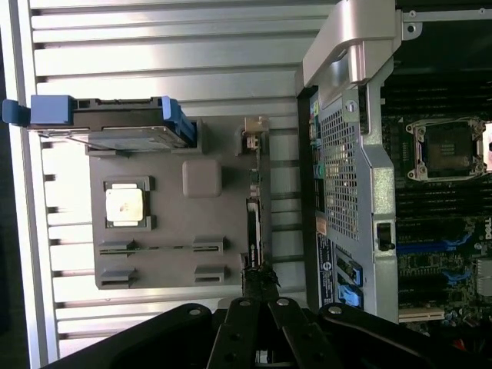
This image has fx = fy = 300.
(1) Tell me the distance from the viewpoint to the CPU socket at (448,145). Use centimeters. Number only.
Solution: 36.1
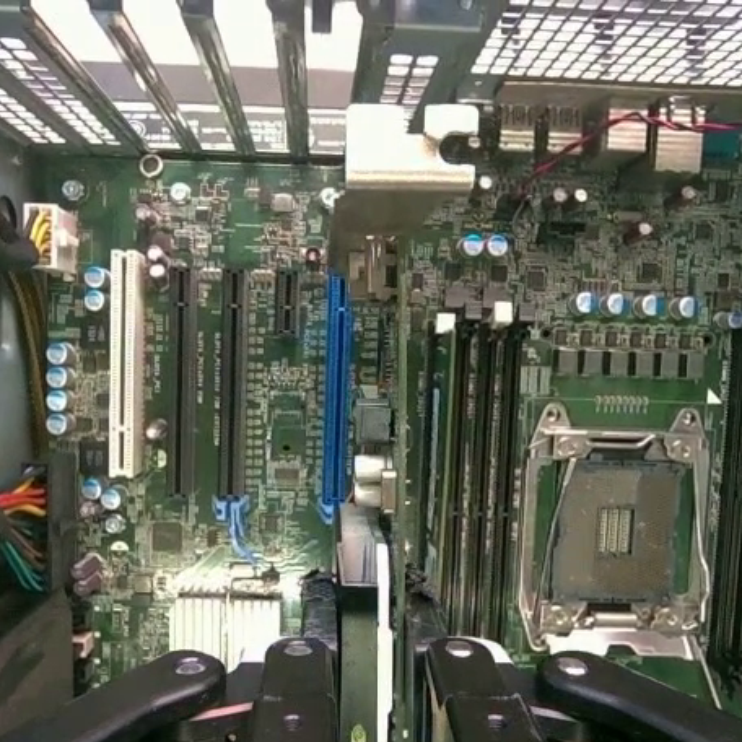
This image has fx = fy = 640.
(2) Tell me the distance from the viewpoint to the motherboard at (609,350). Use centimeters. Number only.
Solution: 25.7
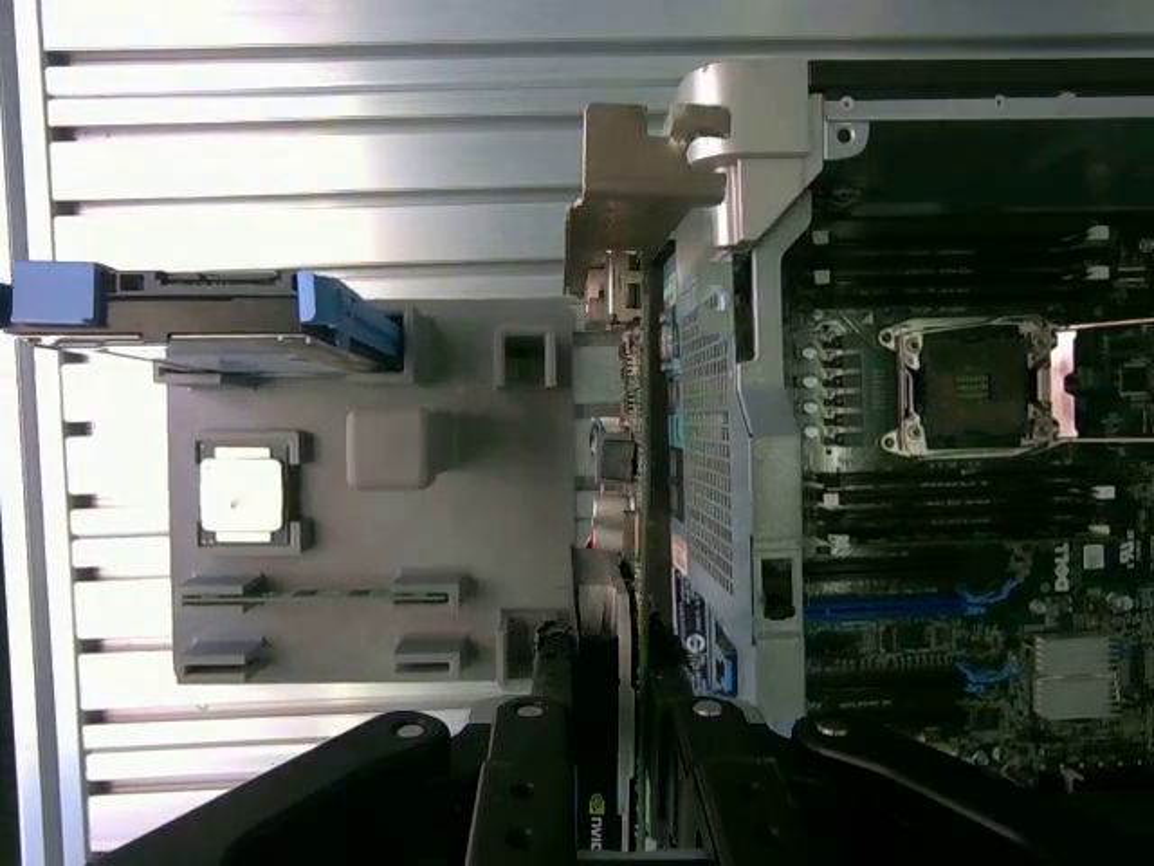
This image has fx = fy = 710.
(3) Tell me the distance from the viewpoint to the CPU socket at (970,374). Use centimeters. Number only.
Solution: 37.7
